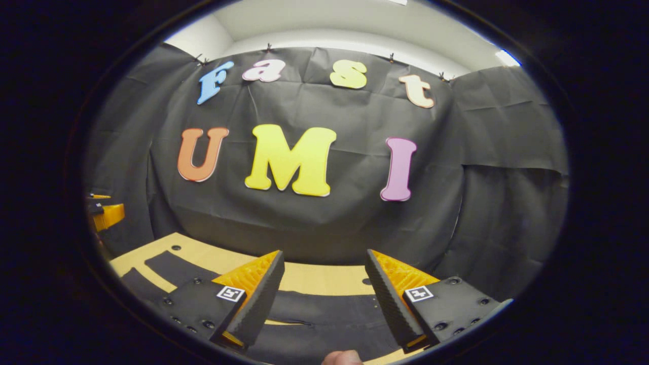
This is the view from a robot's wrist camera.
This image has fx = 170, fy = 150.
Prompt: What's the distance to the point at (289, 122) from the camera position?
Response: 626 mm.

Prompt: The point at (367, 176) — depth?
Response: 628 mm.

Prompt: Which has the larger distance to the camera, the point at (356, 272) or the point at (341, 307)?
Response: The point at (356, 272).

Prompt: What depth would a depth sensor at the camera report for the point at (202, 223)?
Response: 572 mm.

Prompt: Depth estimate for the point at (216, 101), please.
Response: 588 mm.

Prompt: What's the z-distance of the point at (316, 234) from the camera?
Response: 622 mm.

